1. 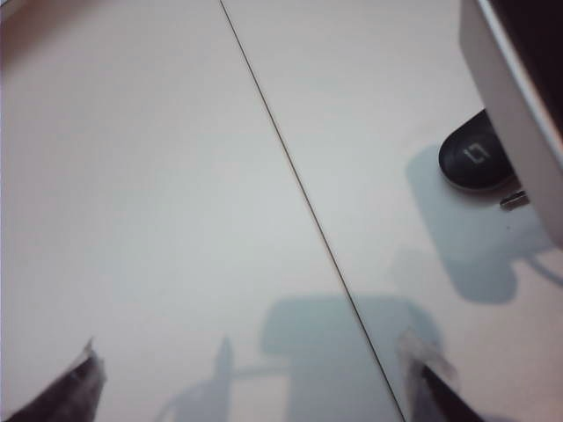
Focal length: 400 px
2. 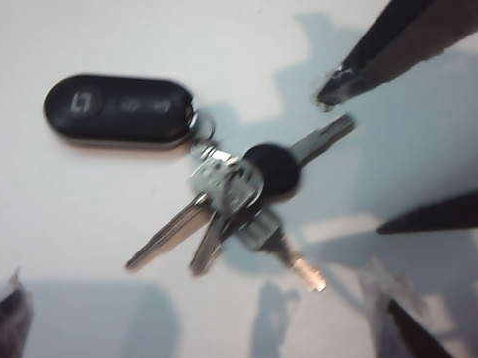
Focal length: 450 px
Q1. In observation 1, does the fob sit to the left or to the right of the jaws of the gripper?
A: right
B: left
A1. A: right

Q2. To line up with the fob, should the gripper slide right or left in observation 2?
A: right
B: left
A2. B: left

